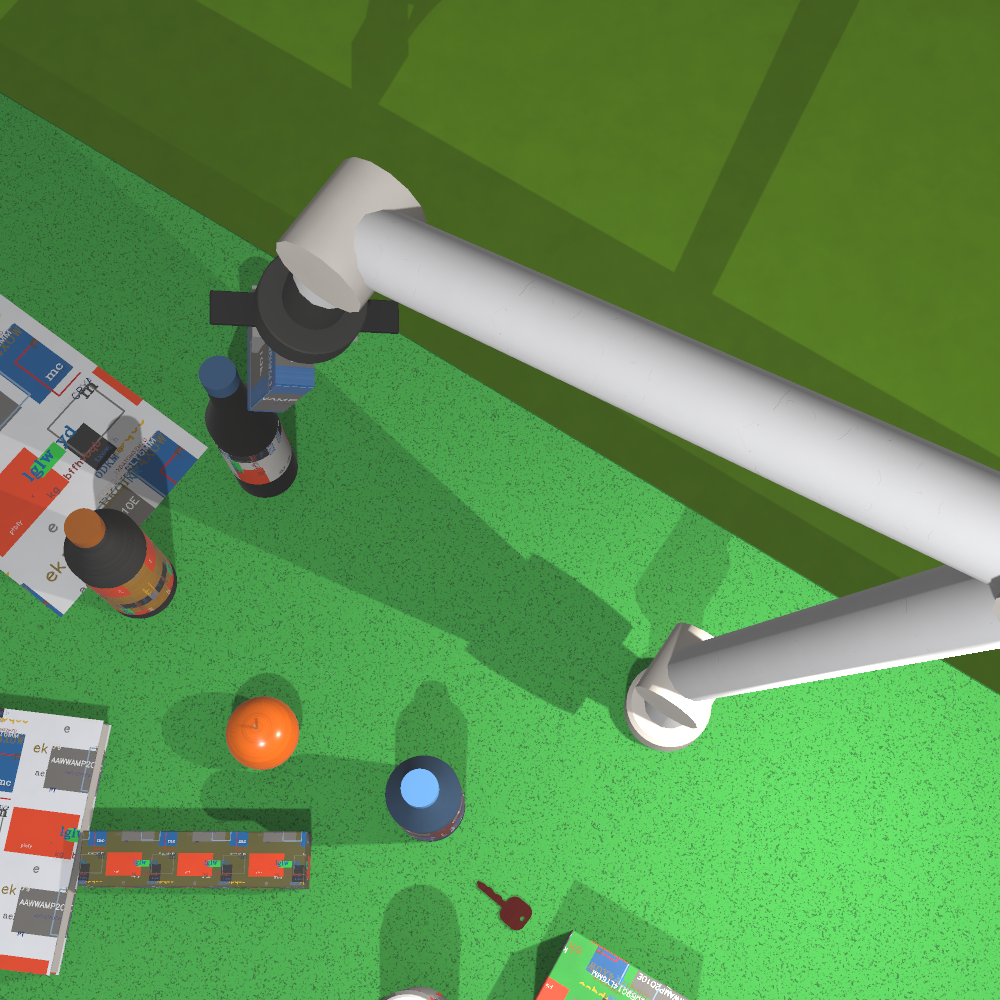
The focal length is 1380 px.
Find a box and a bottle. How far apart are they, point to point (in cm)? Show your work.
Box: pixel (195, 859), depth ~ 118.1 cm
Bottle: pixel (118, 562), depth ~ 115.4 cm
Difference in the image plane ~ 26.1 cm
Depth difference = 118.1 - 115.4 = 2.7 cm
Straight-line distance = sqrt(difference in the image plane**2 + depth difference**2) = sqrt(26.1**2 + 2.7**2) = 26.2 cm
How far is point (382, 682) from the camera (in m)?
1.264
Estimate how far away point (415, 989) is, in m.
1.085
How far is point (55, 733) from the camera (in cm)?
122.7
